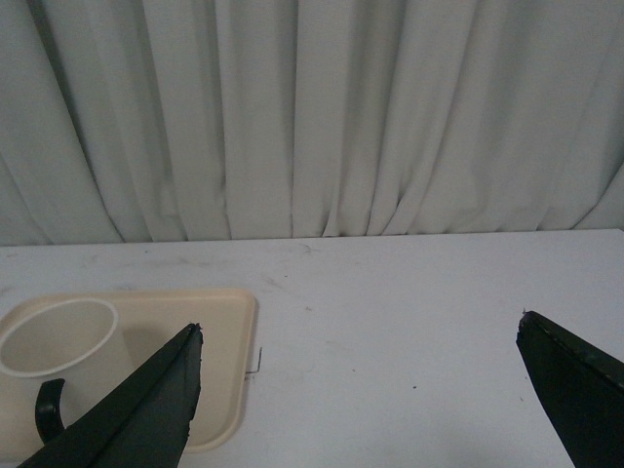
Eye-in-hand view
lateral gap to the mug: Left: 189 millimeters.
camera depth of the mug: 318 millimeters.
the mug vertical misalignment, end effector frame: Down: 170 millimeters.
